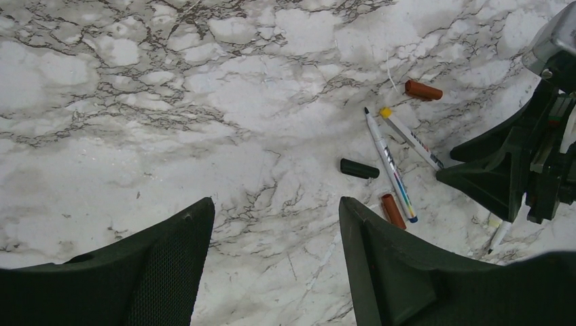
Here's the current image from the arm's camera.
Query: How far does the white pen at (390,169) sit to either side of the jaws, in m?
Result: 0.111 m right
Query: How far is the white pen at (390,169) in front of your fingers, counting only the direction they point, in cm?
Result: 10.8 cm
